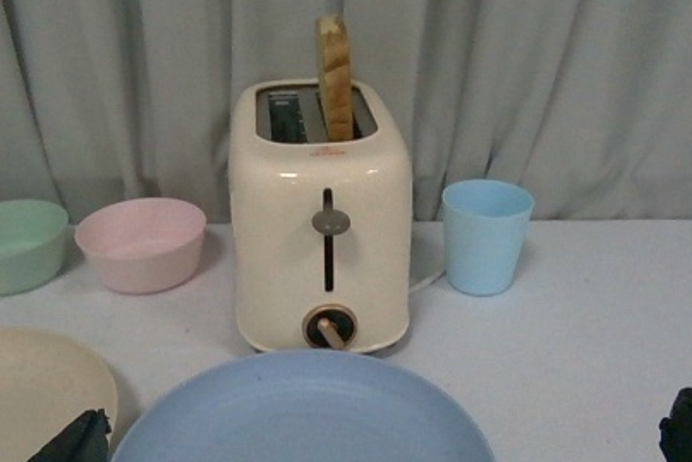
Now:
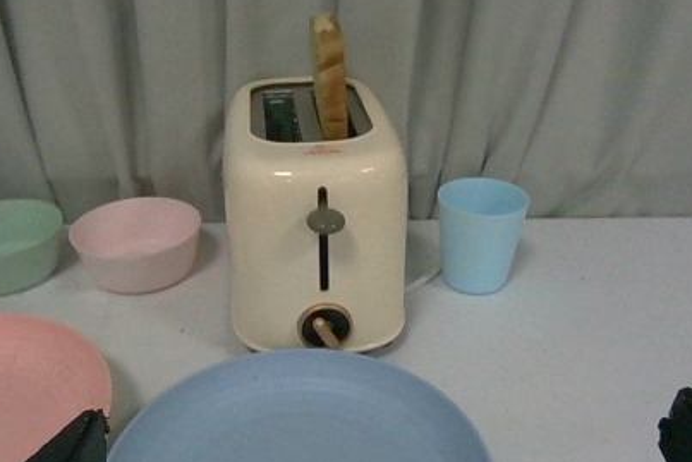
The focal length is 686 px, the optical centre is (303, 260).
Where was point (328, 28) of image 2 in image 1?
[334, 30]
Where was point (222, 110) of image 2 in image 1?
[227, 111]
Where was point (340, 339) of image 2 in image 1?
[345, 339]
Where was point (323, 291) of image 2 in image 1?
[328, 291]
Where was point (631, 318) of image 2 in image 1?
[634, 320]
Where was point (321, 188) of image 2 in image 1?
[327, 189]
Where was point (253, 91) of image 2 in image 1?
[258, 93]
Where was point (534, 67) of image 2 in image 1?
[539, 70]
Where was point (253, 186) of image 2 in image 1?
[258, 187]
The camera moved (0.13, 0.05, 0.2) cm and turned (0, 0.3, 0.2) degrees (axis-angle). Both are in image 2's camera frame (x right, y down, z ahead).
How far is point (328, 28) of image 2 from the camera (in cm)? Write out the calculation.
Same point in image 1: (334, 30)
Lens distortion: small
Without the rotation = (334, 30) rotated by (0, -0.3, -0.2) degrees = (330, 30)
Disparity in x = 330 − 328 = 2 px, too small to triangulate
Depth by eye ≈ 49.3 cm
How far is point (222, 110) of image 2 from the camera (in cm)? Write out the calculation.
Same point in image 1: (227, 111)
Lens distortion: small
Without the rotation = (227, 111) rotated by (0, -0.3, -0.2) degrees = (223, 111)
Disparity in x = 223 − 222 = 1 px, too small to triangulate
Depth by eye ≈ 63.9 cm
